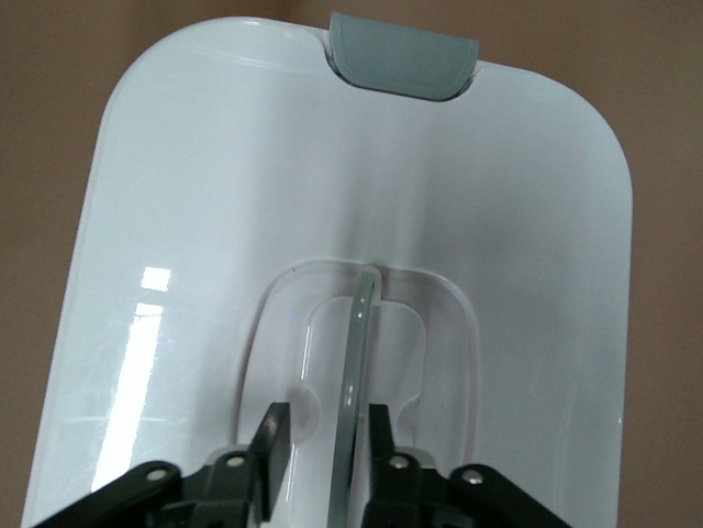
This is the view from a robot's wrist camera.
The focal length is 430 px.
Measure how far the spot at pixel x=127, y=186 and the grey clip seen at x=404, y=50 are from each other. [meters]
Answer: 0.158 meters
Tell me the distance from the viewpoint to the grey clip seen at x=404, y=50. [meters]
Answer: 0.228 meters
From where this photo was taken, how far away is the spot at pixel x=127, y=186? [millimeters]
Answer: 197 millimeters
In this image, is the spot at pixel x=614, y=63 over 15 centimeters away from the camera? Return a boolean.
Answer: true
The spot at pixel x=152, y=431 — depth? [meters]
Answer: 0.179 meters
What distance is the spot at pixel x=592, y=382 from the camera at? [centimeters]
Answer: 21.0 centimeters
